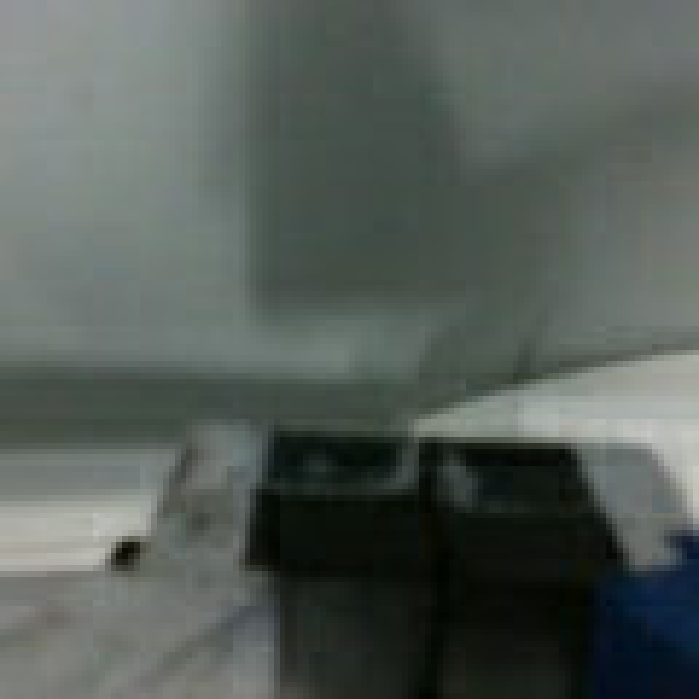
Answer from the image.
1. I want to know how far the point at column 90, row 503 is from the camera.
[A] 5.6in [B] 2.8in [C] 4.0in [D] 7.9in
B
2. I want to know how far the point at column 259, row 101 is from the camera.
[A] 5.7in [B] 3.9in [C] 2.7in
C
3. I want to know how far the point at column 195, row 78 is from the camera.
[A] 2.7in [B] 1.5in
A
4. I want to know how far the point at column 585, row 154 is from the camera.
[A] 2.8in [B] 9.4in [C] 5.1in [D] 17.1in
A
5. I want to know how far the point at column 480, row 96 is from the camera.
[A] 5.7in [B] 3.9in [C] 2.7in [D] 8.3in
C
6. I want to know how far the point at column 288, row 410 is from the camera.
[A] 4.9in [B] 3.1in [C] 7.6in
B
